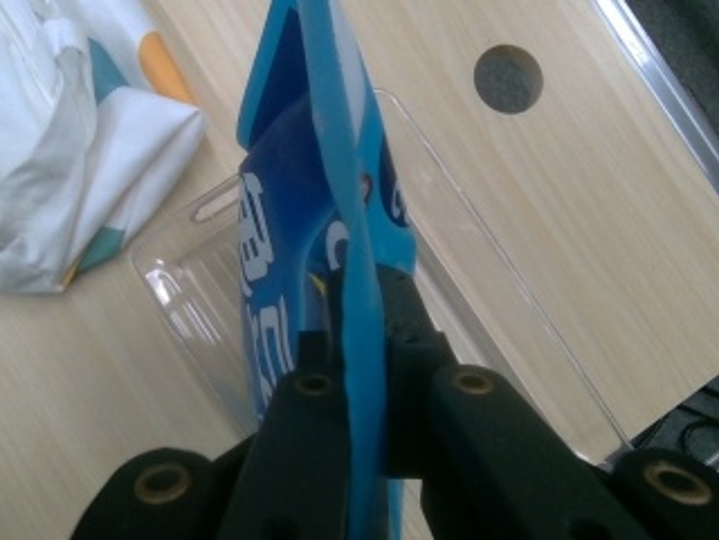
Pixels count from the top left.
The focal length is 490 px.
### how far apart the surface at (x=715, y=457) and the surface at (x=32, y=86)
1245 mm.

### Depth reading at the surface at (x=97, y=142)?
272 mm.

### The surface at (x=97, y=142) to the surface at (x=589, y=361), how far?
341 mm.

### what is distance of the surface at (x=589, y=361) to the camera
340 mm.

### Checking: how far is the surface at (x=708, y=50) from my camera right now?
1086 mm.

